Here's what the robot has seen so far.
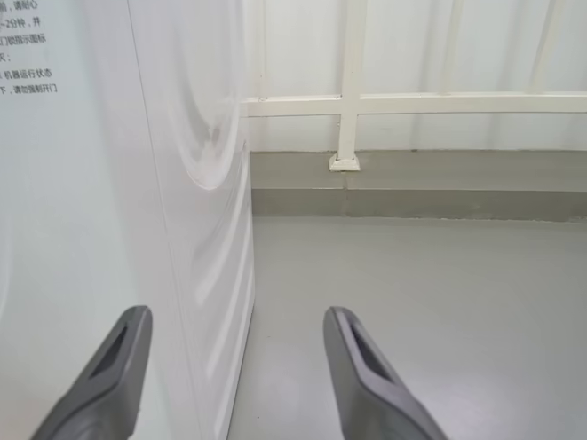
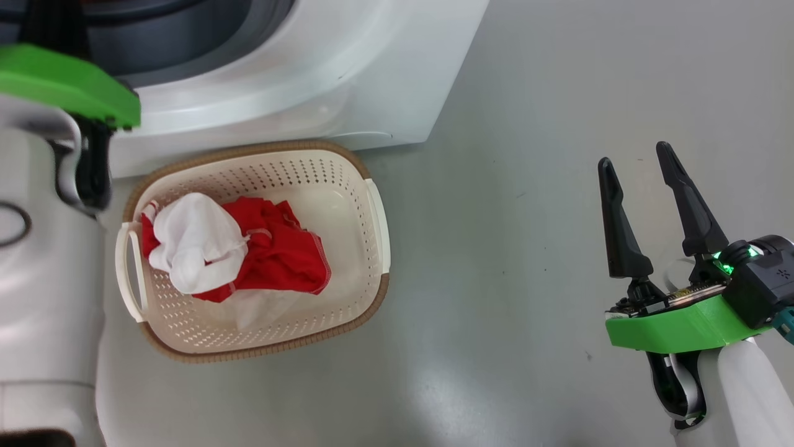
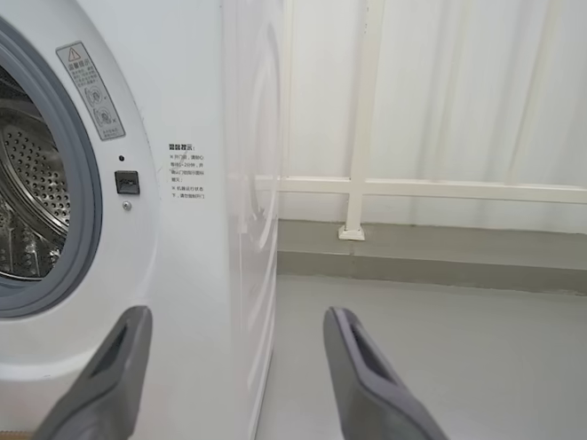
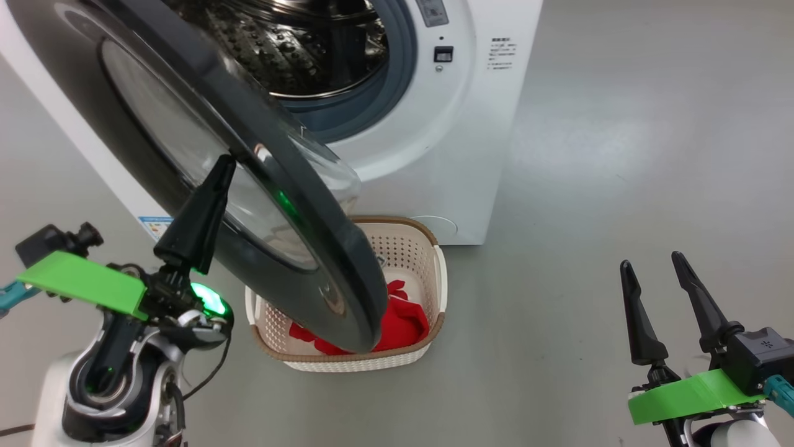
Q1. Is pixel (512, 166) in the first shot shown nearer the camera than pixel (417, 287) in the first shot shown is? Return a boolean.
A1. False

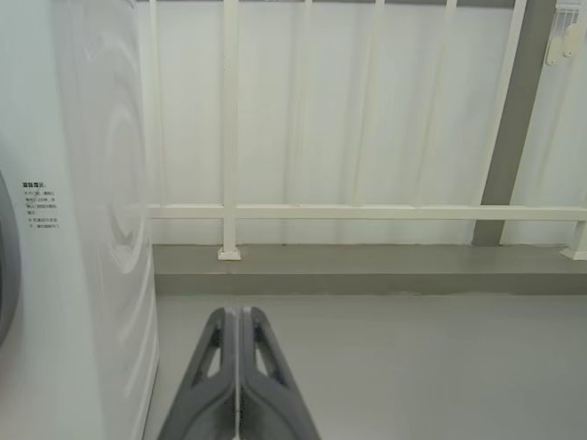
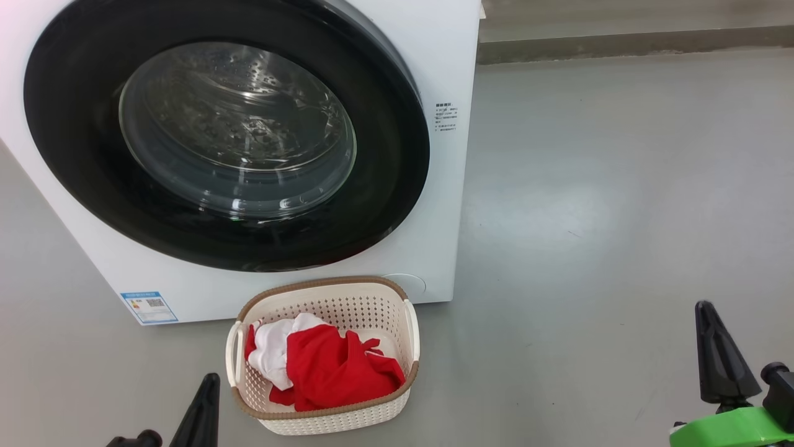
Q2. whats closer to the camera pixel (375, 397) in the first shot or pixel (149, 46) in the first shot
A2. Pixel (375, 397) in the first shot

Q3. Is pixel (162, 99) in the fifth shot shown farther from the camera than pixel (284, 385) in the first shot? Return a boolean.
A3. True

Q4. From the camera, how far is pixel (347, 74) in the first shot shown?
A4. 108.7 cm

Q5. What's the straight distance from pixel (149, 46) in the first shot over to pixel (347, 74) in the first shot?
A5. 88.9 cm

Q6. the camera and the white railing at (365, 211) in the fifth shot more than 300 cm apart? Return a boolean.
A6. False

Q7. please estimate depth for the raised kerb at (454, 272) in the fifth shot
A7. 142.1 cm

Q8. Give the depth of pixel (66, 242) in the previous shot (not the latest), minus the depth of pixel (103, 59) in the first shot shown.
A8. 21.0 cm

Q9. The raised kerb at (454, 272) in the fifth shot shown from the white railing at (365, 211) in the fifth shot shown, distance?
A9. 32.9 cm

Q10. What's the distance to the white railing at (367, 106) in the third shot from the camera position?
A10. 124.0 cm

